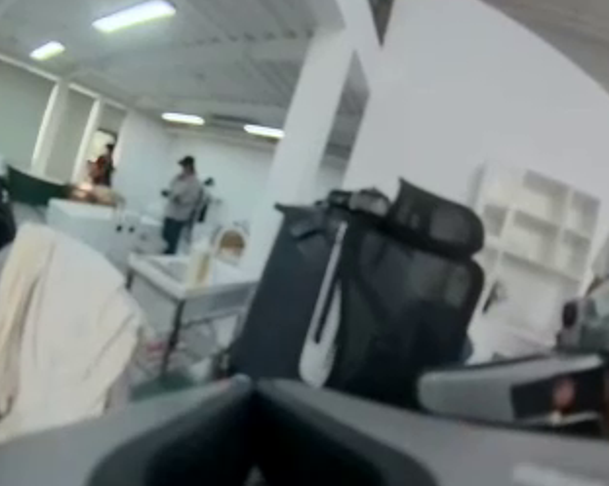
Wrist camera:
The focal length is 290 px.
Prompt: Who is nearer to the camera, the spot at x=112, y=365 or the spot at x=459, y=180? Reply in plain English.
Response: The spot at x=112, y=365 is closer to the camera.

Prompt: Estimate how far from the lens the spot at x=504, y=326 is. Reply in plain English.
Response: Roughly 2.14 m.

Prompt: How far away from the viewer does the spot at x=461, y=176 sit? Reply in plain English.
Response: The camera is 2.43 m from the spot at x=461, y=176.

